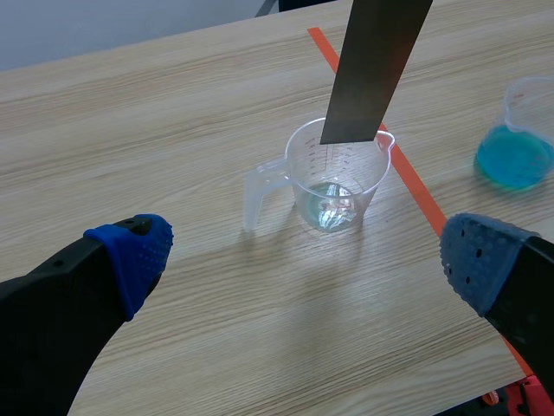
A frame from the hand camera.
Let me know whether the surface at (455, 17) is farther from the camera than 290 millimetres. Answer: yes
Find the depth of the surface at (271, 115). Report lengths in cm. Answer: 45 centimetres
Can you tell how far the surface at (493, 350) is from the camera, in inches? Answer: 12 inches
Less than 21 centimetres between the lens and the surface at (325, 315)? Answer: no
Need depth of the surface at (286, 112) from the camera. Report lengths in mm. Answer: 452 millimetres
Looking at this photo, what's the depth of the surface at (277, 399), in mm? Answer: 287 millimetres
